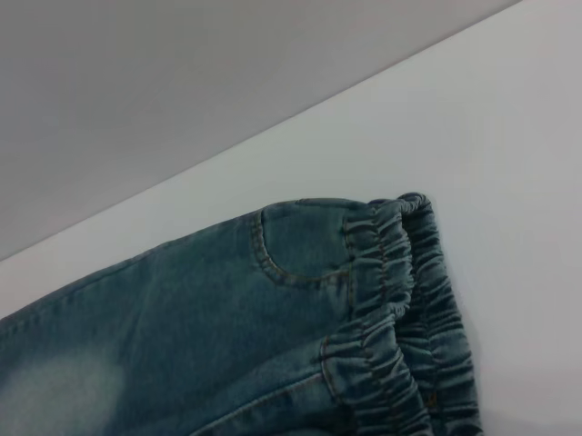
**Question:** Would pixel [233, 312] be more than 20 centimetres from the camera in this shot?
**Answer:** yes

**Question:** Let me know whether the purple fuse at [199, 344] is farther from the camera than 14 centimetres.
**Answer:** can't see any purple fuse

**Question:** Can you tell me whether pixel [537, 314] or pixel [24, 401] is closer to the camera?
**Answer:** pixel [537, 314]

